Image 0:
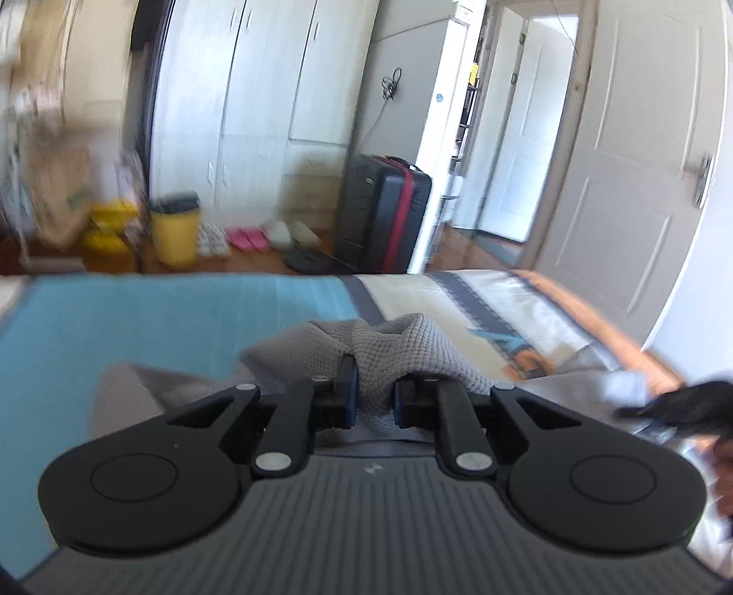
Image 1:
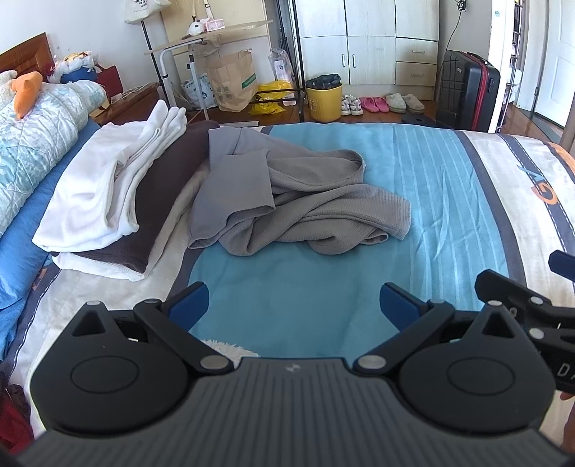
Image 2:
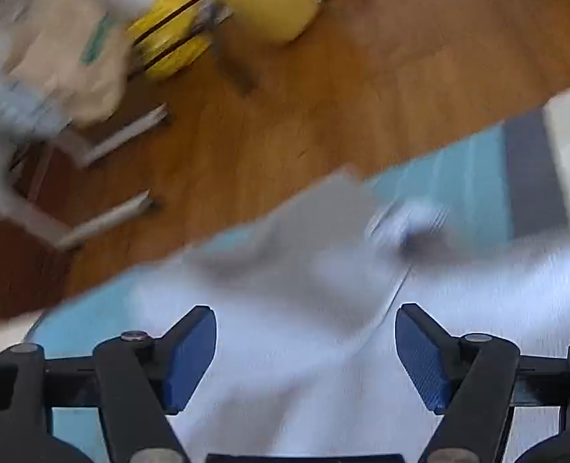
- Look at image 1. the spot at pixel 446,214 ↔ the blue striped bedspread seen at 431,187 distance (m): 0.09
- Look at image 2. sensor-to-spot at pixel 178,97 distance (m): 1.50
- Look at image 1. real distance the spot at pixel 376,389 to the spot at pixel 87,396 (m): 0.07
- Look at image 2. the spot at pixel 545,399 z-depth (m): 0.08
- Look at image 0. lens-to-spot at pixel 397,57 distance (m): 1.31
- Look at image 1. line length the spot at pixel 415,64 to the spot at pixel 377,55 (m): 0.31
